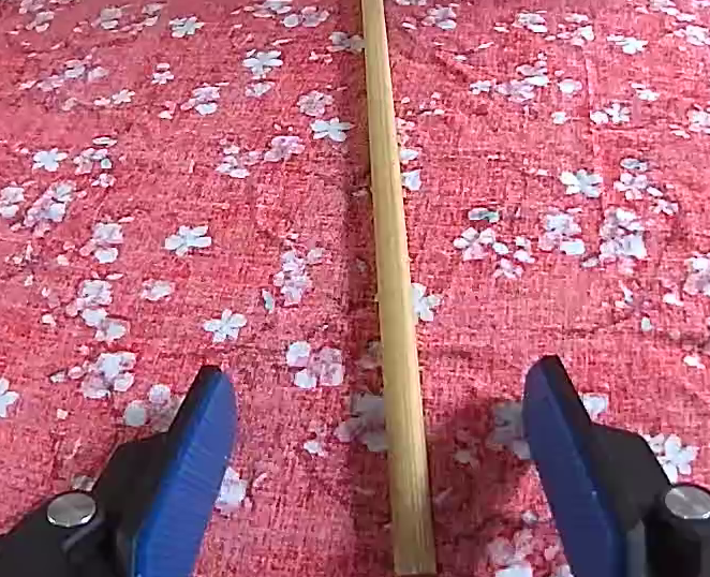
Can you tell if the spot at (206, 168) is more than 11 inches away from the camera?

no

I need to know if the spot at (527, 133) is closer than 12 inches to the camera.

yes

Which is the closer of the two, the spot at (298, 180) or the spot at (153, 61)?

spot at (298, 180)

